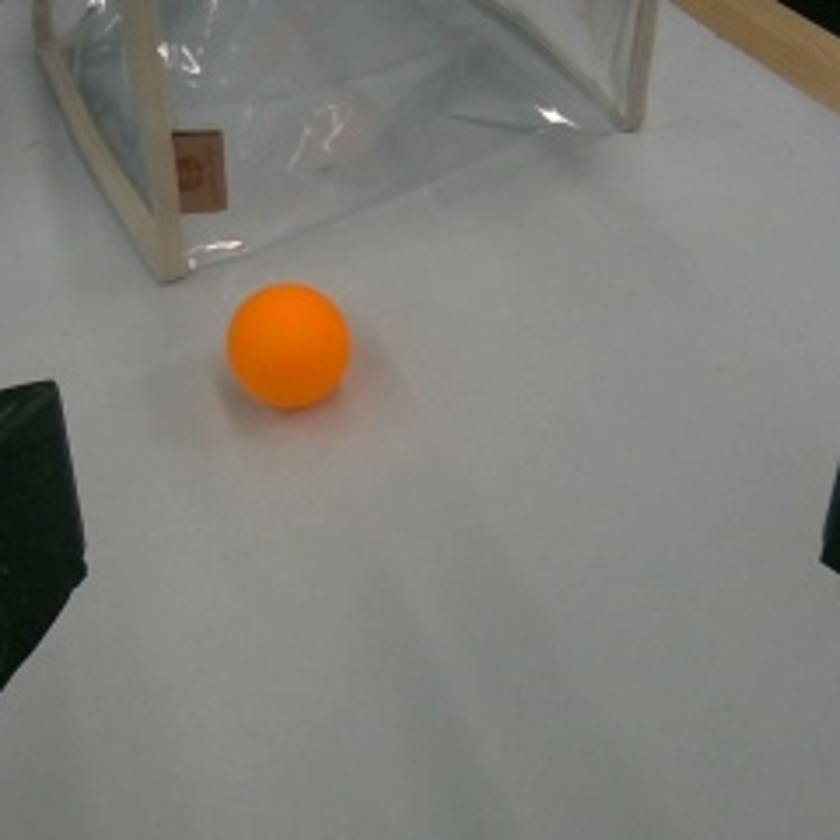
* **true width of the orange ball:** 3.8 centimetres.
* **Distance (the orange ball at pixel <288, 348>, the small brown tag at pixel <194, 145>):** 8.8 centimetres.
* **the small brown tag z distance from camera:** 26.5 centimetres.
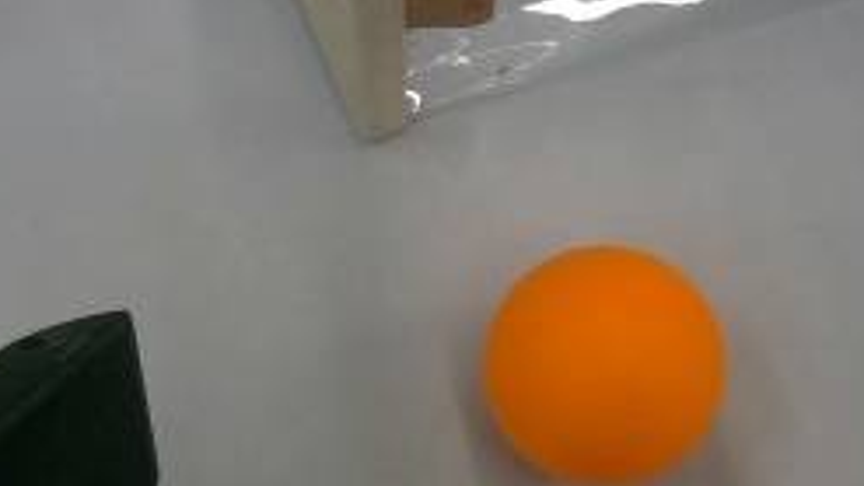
* **Distance (the small brown label at pixel <438, 1>, the orange ball at pixel <603, 358>):** 7.5 centimetres.
* **the small brown label z distance from camera:** 14.1 centimetres.
